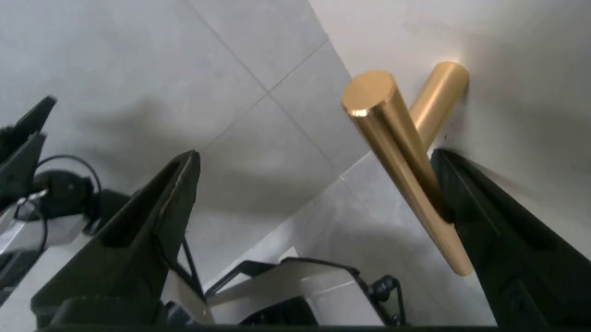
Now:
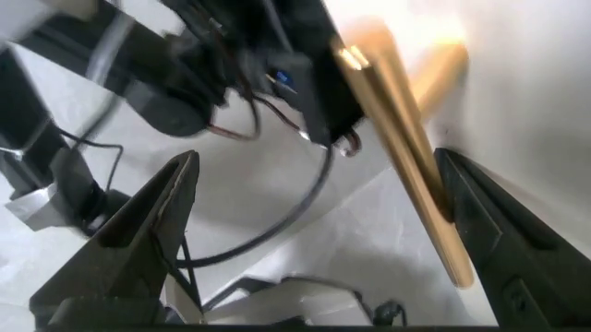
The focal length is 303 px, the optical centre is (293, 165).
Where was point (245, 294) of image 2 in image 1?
[246, 278]
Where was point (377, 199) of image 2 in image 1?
[373, 174]
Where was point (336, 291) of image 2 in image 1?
[334, 270]
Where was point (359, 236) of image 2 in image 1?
[357, 211]
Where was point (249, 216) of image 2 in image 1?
[247, 198]
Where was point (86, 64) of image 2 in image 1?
moved
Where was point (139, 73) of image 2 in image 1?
moved
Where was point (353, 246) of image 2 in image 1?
[351, 221]
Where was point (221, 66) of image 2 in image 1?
moved
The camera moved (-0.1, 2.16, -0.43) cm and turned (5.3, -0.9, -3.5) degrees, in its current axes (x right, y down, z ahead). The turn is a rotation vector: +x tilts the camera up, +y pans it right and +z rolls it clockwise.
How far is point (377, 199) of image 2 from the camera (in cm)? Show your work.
In image 1: (373, 174)
Lens distortion: small
Corrected for the turn = (373, 174) rotated by (-5.3, 0.9, 3.5) degrees = (377, 207)
Disparity in y = 207 - 199 = 8 px, too small to triangulate
Depth by eye ~ 85.2 cm
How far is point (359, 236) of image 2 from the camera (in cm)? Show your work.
In image 1: (357, 211)
Lens distortion: small
Corrected for the turn = (357, 211) rotated by (-5.3, 0.9, 3.5) degrees = (359, 244)
Disparity in y = 244 - 236 = 8 px, too small to triangulate
Depth by eye ~ 82.4 cm
